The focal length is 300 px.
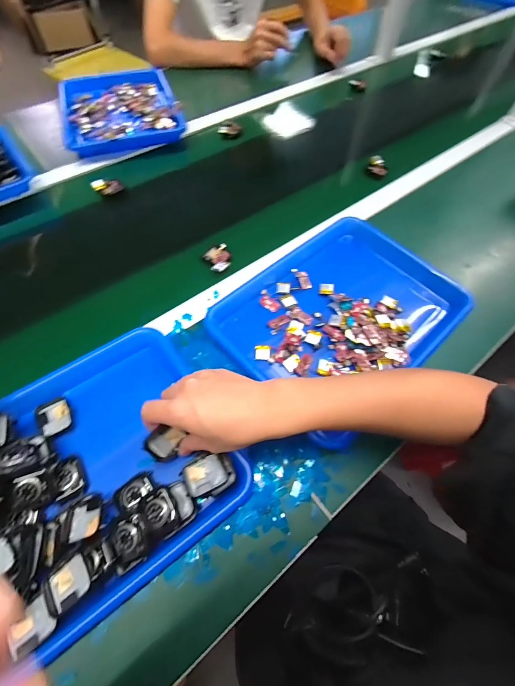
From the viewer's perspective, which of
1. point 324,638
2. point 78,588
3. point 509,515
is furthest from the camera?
point 324,638

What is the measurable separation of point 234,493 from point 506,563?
244 mm

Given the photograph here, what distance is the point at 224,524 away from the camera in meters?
0.321

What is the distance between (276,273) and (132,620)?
44.0 cm

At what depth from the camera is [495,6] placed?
4.700 ft

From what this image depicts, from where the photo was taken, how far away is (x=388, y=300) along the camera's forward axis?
1.485ft

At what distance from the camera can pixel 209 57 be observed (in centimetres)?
81.9

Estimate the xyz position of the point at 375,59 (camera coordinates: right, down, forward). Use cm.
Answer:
(33.5, -80.6, 86.2)

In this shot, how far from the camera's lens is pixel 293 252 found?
18.88 inches

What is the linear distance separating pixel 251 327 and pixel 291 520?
242 mm

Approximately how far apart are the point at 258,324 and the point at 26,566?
0.349 m

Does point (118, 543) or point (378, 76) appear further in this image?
point (378, 76)

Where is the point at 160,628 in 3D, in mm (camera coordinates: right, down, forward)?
(-93, 274, 292)

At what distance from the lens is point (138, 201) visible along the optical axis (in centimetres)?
61.4

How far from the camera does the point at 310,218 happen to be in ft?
1.918

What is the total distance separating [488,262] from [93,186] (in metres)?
0.802

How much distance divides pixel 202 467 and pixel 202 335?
0.178m

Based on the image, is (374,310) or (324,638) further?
(374,310)

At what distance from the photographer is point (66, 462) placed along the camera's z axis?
338 millimetres

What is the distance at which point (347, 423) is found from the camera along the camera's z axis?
0.277 meters

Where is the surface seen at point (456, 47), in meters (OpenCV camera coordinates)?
(0.977, -1.450, 1.489)

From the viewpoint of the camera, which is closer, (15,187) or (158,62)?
(15,187)

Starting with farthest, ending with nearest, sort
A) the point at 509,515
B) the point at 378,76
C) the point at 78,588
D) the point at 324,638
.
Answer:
the point at 378,76 > the point at 324,638 > the point at 78,588 > the point at 509,515
